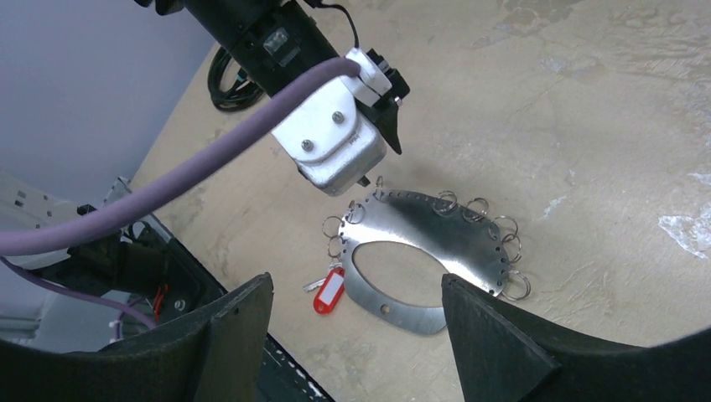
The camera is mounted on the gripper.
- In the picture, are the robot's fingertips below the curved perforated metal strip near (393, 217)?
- Yes
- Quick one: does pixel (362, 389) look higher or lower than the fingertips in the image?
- Lower
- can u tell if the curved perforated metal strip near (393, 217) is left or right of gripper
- Right
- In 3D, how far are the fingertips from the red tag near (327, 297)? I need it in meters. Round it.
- 0.22 m
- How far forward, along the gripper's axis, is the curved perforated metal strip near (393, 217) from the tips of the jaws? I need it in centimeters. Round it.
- 17 cm
